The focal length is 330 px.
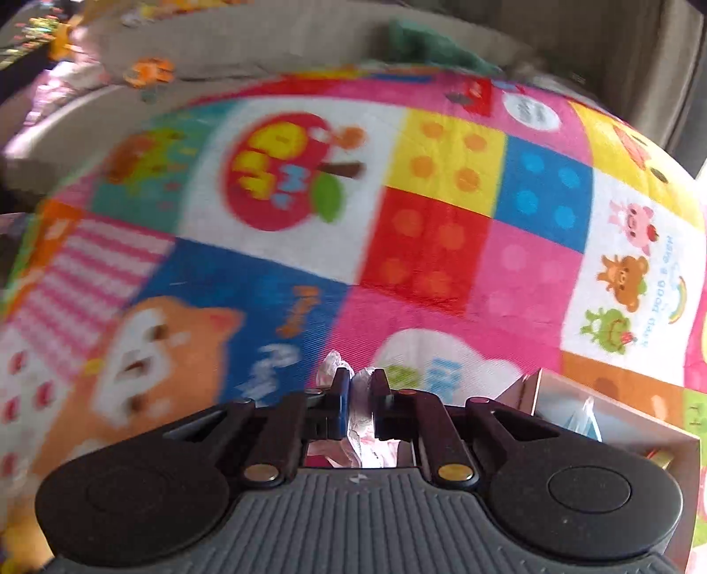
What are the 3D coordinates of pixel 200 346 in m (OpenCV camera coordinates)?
(-0.120, 0.037, 0.226)

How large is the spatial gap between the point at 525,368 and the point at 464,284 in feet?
0.293

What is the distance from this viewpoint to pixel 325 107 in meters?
0.291

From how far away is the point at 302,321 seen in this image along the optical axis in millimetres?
249

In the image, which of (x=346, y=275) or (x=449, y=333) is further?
(x=346, y=275)

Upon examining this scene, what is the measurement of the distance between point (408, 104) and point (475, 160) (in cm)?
9.0

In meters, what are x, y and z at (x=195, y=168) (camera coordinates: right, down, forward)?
(-0.173, -0.137, 0.298)

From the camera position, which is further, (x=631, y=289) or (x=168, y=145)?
(x=168, y=145)

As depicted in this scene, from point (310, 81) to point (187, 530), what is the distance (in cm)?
43.1

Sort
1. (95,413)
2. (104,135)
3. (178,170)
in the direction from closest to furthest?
(95,413) → (178,170) → (104,135)

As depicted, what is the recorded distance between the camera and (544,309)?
0.263 meters

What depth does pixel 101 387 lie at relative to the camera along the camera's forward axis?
0.196 metres

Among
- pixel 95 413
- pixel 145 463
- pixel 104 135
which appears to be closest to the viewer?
pixel 145 463

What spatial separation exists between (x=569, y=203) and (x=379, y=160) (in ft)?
0.597

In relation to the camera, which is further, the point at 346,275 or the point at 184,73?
the point at 184,73

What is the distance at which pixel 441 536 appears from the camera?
4.0 cm

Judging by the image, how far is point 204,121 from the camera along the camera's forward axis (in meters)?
0.312

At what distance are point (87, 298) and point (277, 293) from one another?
0.216 meters

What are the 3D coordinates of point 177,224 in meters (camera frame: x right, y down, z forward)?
(-0.191, -0.077, 0.300)

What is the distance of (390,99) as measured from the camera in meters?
0.290

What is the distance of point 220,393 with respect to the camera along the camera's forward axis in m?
0.207

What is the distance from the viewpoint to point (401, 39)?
24.09 inches

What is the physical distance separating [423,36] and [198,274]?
741 millimetres
